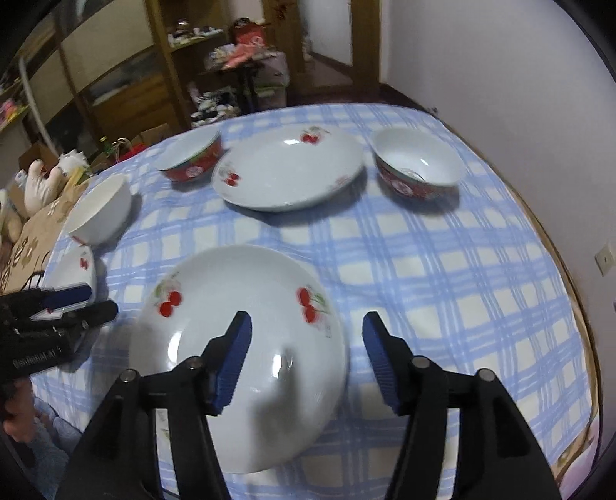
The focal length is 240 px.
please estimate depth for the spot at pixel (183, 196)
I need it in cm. About 29.8 cm from the camera.
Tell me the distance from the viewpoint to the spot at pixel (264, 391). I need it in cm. Estimated at 15.4 cm.
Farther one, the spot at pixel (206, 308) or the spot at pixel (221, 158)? The spot at pixel (221, 158), I'd say.
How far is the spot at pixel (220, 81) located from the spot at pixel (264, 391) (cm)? ~170.9 cm
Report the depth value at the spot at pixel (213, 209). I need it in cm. I'd say 26.7 cm.
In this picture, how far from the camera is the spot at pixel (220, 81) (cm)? The spot at pixel (220, 81) sits about 118.2 cm away.
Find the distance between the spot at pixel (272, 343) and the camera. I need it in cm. Somewhere near 17.6 cm.
